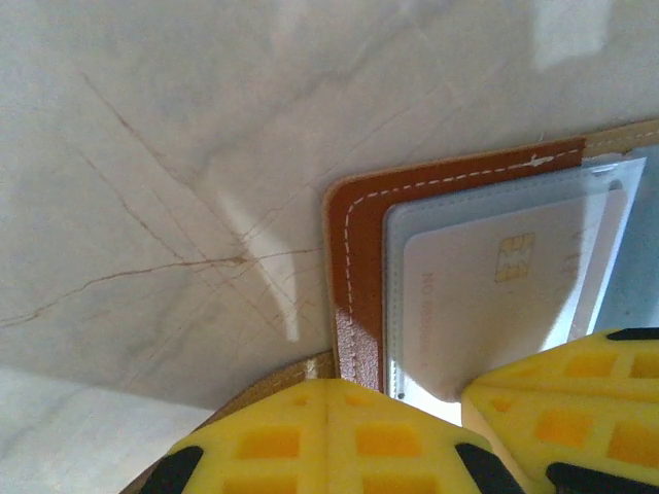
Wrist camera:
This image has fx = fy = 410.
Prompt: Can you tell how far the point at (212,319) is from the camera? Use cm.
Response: About 8.0 cm

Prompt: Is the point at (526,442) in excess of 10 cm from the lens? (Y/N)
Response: N

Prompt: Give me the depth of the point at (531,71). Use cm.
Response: About 7.8 cm

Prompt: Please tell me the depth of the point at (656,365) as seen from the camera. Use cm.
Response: About 8.4 cm

